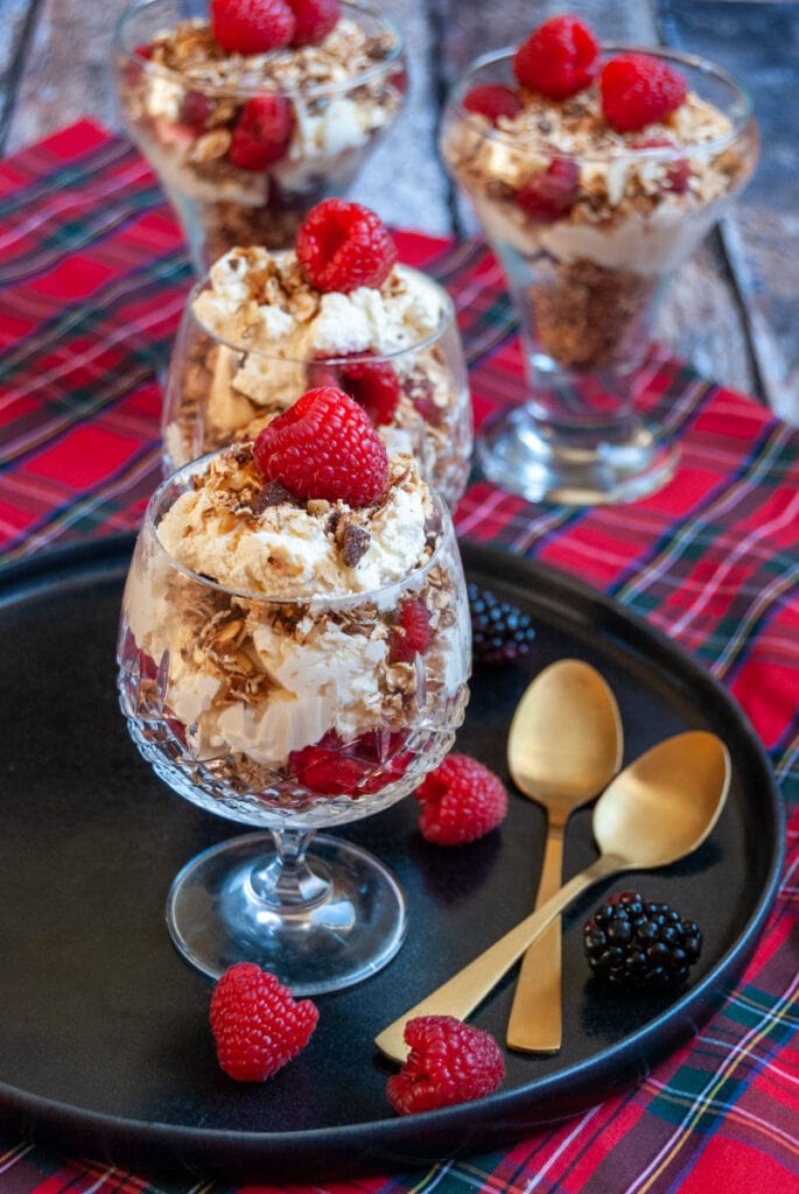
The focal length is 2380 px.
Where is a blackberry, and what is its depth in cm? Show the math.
Pixel: (640, 943)
Edge pixels: (583, 934), (699, 954)
Apparent size = sqrt((699 - 583)^2 + (954 - 934)^2) = 118 px
Actual size: about 2.8 cm
Depth = focal length * actual size / apparent size = 2380 * 2.8 / 118 = 56.5 cm
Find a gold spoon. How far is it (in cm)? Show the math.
Pixel: (558, 781)
Edge pixels: (533, 1049), (572, 659)
Apparent size = sqrt((572 - 533)^2 + (1049 - 659)^2) = 392 px
Actual size: about 10.8 cm
Depth = focal length * actual size / apparent size = 2380 * 10.8 / 392 = 65.6 cm
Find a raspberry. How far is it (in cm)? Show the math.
Pixel: (323, 449)
Edge pixels: (265, 427), (387, 475)
Apparent size = sqrt((387 - 265)^2 + (475 - 427)^2) = 131 px
Actual size: about 3.0 cm
Depth = focal length * actual size / apparent size = 2380 * 3.0 / 131 = 54.5 cm
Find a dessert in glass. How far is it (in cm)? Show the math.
Pixel: (295, 683)
Edge pixels: (281, 980), (309, 392)
Apparent size = sqrt((309 - 281)^2 + (980 - 392)^2) = 589 px
Actual size: about 13.5 cm
Depth = focal length * actual size / apparent size = 2380 * 13.5 / 589 = 54.6 cm
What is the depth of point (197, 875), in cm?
61.3
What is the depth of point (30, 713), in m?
0.66
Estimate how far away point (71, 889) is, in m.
0.60
